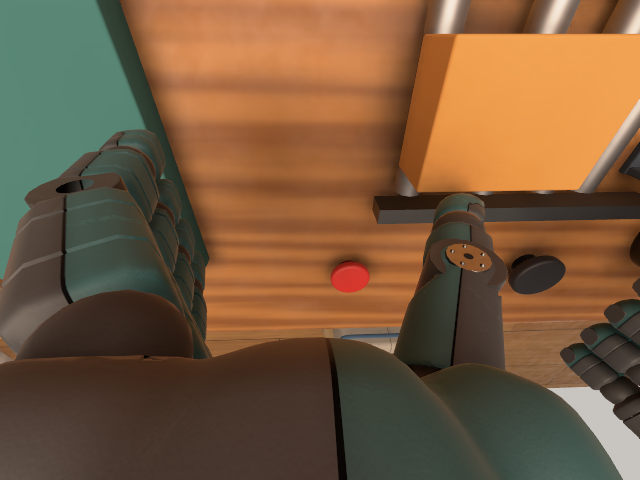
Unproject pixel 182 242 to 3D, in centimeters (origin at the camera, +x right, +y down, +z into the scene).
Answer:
(-8.4, 0.2, 16.0)

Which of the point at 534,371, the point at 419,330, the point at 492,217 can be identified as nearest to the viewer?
the point at 419,330

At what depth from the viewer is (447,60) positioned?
5.59 inches

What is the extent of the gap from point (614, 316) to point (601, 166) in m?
0.138

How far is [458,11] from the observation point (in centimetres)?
16.6

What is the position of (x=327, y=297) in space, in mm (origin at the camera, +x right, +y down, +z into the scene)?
(11, 82, 372)

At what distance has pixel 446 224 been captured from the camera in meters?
0.141

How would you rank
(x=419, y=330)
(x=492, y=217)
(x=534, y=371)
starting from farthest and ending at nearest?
(x=534, y=371)
(x=492, y=217)
(x=419, y=330)

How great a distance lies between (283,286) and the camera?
0.355 meters

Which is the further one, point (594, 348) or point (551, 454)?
point (594, 348)

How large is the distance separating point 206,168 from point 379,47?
0.179 metres

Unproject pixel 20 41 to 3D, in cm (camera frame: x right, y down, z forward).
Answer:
(-18.9, -12.6, 16.6)

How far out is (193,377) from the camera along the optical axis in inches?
1.37

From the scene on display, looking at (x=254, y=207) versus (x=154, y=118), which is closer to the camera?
(x=154, y=118)

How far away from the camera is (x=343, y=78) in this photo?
8.19 inches

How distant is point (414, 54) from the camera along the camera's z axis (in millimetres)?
200

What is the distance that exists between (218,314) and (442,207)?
0.344 metres

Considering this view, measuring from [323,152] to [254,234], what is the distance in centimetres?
12.2

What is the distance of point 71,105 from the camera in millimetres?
189

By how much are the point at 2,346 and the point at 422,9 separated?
2863 millimetres

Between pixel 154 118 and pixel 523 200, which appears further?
pixel 523 200

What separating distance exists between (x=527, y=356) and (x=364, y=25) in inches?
107.83

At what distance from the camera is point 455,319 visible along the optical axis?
88 millimetres
